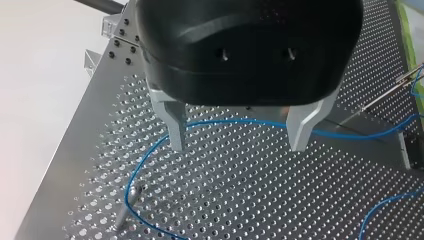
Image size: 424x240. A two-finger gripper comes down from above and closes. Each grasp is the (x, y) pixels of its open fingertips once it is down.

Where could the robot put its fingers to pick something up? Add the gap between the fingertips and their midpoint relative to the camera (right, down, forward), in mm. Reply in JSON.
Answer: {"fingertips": [[113, 192], [145, 207]], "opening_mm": 36, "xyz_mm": [-89, 73, 312]}

